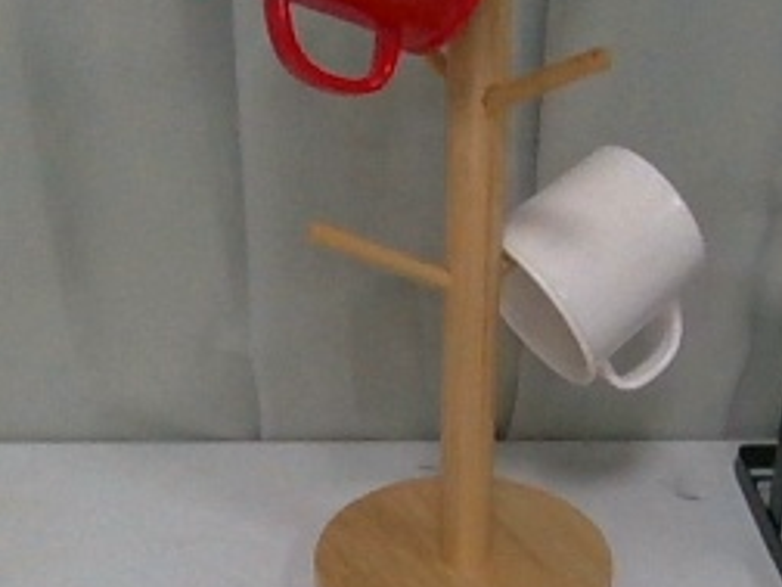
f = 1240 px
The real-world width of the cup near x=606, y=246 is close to 3 inches.
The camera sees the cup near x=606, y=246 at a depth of 18 inches.
